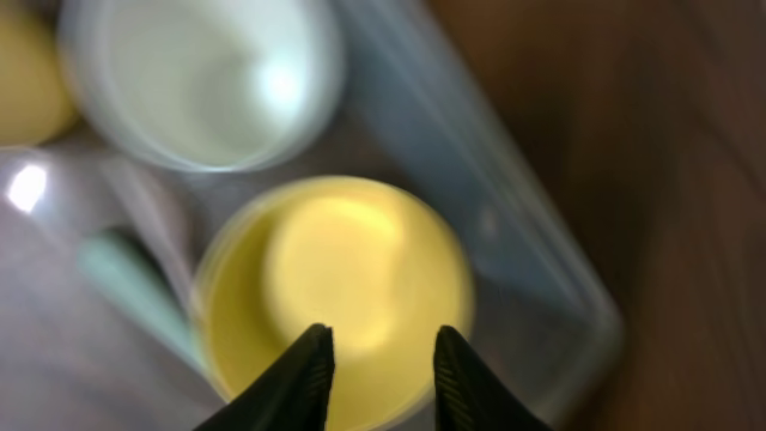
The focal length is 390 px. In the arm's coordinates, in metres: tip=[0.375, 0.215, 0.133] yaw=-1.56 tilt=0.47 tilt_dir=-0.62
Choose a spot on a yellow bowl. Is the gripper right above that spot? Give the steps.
Yellow bowl: at (304, 274)
Spot straight below the gripper: (316, 265)
Error right in the picture ≈ -0.006 m
Error up in the picture ≈ -0.004 m
Picture right, in the arm's axes = (cos(yaw), sin(yaw)) = (cos(-1.56), sin(-1.56)) = (0.011, -1.000)
Picture up, in the arm's axes = (-sin(yaw), cos(yaw)) = (1.000, 0.011)
Move = error right × picture right + error up × picture up = -0.006 × (0.011, -1.000) + (-0.004) × (1.000, 0.011) = (-0.004, 0.006) m
New position = tip + move = (0.375, 0.215) + (-0.004, 0.006) = (0.371, 0.221) m
Length of the move = √((-0.004)² + 0.006²) = 0.007 m
Lined up (within 0.02 m)? 0.007 < 0.02, so yes
